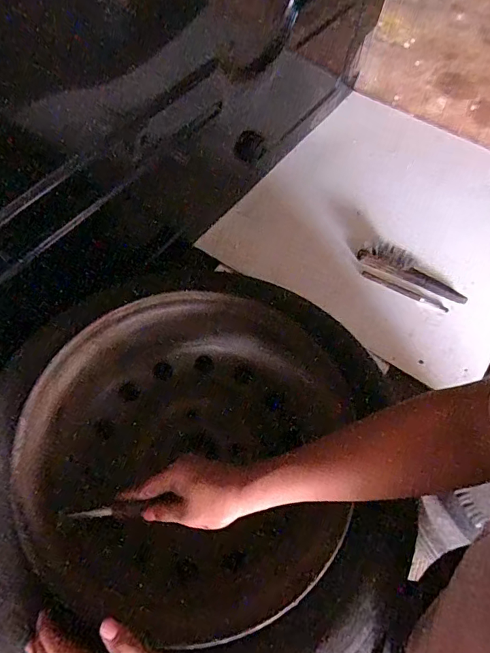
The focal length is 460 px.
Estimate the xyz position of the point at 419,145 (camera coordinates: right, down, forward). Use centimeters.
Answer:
(39.9, -41.3, 104.9)

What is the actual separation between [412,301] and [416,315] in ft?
0.089

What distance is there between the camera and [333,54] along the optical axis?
3.322 ft

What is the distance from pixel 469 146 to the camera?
1028 mm

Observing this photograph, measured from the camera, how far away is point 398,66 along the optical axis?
3.368 ft

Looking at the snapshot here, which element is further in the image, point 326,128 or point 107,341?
point 326,128

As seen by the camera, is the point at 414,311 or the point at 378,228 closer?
the point at 414,311

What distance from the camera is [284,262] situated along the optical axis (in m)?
0.855

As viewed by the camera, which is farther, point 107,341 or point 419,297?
point 419,297

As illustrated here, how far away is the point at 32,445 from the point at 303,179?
719mm

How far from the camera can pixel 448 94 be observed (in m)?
0.999

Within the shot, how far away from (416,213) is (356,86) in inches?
15.13

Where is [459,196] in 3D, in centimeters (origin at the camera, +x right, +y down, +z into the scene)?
(45.4, -27.5, 97.2)

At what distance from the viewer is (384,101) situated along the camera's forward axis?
110.0cm

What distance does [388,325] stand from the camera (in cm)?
81.3

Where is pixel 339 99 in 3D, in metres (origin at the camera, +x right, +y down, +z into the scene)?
(0.228, -0.550, 1.110)

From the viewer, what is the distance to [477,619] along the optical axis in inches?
13.00

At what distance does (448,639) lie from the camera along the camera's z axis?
0.371m

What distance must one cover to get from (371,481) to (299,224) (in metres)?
0.575

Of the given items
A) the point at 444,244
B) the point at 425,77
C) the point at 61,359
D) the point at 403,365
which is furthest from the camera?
the point at 425,77

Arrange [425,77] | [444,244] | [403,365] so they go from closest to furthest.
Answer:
[403,365]
[444,244]
[425,77]

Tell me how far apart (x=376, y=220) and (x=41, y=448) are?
73.1 centimetres

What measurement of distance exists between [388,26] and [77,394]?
97.4 cm
